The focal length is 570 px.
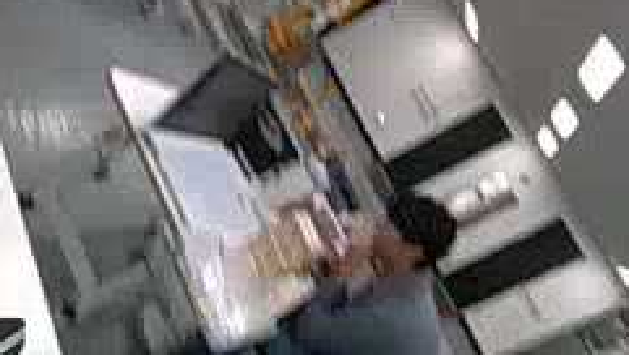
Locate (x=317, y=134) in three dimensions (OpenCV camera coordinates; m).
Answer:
(0.017, -0.439, 5.645)

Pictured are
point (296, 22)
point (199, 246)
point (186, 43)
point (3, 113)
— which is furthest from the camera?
point (296, 22)

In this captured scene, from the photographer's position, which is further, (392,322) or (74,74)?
(74,74)

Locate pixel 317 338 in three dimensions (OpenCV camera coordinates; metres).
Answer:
(0.004, 0.451, 1.653)

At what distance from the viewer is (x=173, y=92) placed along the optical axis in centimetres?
136.4

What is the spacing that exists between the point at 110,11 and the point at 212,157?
211.4 cm

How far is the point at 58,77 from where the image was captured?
2.346 metres

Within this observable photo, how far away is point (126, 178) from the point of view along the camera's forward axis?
237.2cm

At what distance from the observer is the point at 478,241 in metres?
9.655

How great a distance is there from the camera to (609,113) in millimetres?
5291

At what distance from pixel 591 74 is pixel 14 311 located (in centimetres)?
544.5

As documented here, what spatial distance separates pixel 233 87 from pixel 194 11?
332.0 cm

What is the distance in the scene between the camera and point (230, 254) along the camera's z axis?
1168mm

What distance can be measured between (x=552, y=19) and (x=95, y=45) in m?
4.350

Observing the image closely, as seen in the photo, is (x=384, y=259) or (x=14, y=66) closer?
(x=384, y=259)

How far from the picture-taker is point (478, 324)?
9.610m

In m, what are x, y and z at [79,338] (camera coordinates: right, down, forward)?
(-0.721, 0.489, 1.744)

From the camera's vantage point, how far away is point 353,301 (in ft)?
5.622

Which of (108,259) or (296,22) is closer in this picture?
(108,259)

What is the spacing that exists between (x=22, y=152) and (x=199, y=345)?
92.1 cm

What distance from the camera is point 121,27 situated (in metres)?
3.102

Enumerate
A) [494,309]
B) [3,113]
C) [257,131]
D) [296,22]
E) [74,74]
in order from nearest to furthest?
[257,131] < [3,113] < [74,74] < [296,22] < [494,309]

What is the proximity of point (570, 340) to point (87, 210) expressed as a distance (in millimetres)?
9018
